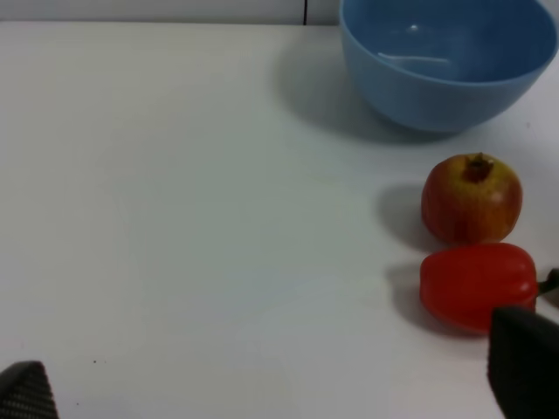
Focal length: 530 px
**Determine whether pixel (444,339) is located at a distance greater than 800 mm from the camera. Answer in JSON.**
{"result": false}

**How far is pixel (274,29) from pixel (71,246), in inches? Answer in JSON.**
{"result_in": 14.3}

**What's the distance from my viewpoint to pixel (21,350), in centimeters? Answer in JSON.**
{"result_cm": 36.2}

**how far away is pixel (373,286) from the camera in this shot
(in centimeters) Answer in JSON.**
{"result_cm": 41.2}

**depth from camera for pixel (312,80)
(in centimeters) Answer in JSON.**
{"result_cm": 57.6}

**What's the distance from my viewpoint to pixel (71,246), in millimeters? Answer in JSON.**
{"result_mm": 418}

